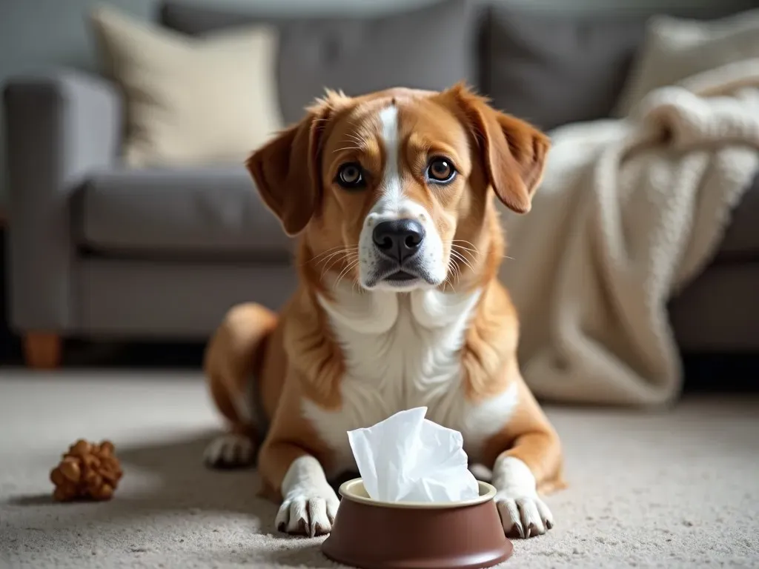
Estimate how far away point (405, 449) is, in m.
1.289
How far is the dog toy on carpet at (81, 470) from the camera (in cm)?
163.8
